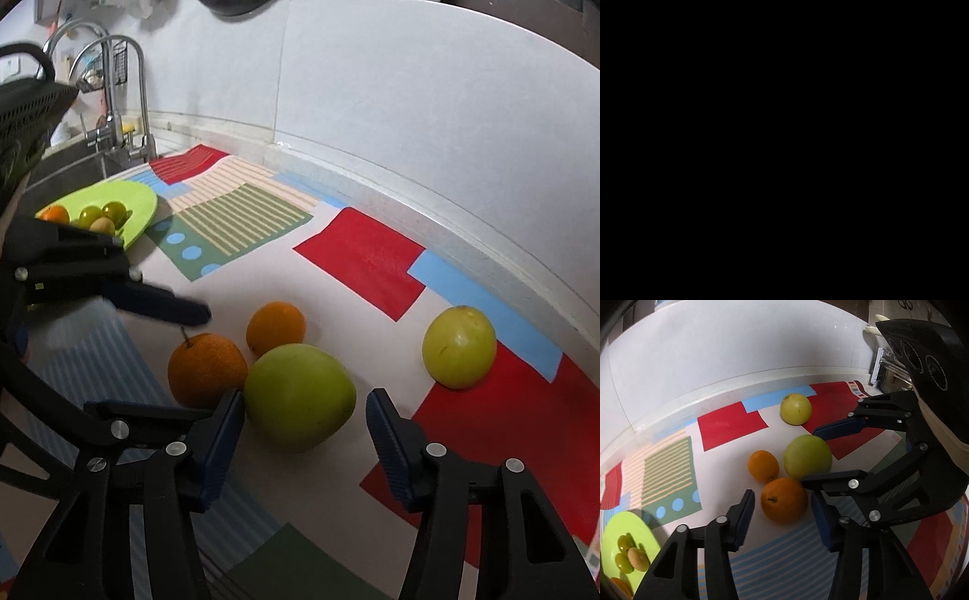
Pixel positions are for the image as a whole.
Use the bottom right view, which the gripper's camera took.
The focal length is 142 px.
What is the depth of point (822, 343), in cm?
25.1
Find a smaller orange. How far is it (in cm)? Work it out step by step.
Position in the image: (763, 465)
Endpoints: (750, 473), (776, 459)
Apparent size = √((776 − 750)² + (473 − 459)²) = 30 px
Actual size ≈ 3.1 cm
Depth = focal length × actual size ÷ apparent size = 142 × 3.1 ÷ 30 = 14.7 cm
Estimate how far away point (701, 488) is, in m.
0.143
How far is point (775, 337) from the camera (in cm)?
20.2
